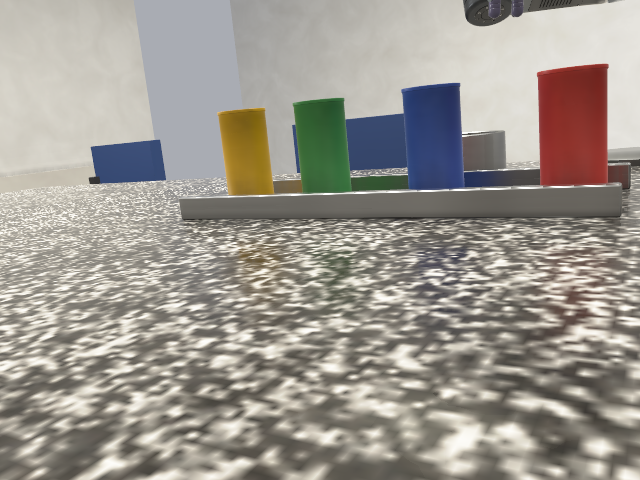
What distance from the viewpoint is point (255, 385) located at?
0.195m

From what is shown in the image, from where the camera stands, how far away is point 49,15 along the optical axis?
515.5cm

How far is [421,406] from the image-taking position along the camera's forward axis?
16.9cm

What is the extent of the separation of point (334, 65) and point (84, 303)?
7235mm

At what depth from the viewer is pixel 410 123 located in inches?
20.53

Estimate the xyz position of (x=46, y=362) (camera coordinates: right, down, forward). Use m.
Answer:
(-0.112, 0.050, 0.235)

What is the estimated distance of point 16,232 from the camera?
25.59 inches

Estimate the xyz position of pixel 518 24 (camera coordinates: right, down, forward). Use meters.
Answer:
(2.091, -2.270, 6.041)

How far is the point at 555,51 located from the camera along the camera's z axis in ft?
19.429

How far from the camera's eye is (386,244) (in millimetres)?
394

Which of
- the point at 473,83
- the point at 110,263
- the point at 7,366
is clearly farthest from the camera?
the point at 473,83

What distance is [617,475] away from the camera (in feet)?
0.426

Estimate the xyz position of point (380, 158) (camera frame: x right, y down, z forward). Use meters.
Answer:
(0.210, -0.283, 1.988)

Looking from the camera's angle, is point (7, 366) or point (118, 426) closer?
point (118, 426)

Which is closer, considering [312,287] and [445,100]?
[312,287]

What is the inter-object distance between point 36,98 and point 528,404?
18.615 feet

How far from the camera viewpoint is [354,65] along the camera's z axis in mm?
7063

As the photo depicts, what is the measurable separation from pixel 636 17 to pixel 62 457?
6569mm

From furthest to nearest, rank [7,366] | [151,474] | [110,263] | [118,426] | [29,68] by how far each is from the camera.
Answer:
[29,68]
[110,263]
[7,366]
[118,426]
[151,474]

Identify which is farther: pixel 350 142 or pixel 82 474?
pixel 350 142

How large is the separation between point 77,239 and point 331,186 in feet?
0.830

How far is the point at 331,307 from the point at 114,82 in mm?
6105

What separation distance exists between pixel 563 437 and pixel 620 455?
0.045 feet
